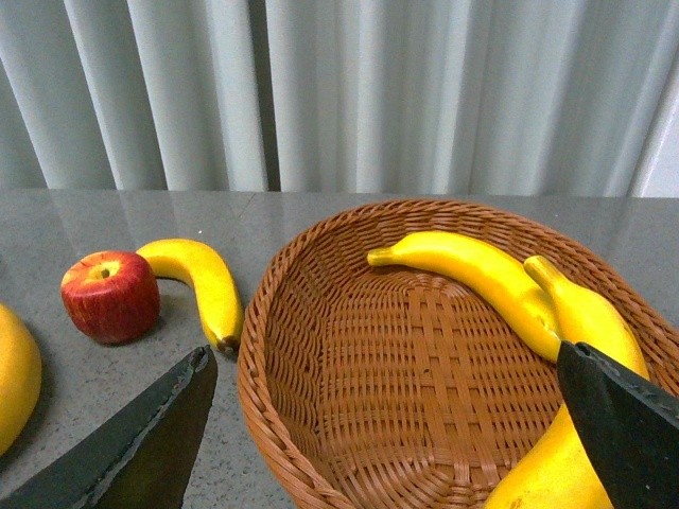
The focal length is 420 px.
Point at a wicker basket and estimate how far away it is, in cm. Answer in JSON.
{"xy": [389, 392], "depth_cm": 27.6}
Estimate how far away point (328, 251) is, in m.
0.38
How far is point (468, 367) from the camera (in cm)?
29.6
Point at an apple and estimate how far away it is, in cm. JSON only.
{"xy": [109, 288], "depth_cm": 31.1}
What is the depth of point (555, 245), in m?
0.35
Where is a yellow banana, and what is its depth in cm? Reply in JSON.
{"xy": [465, 259], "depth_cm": 36.3}
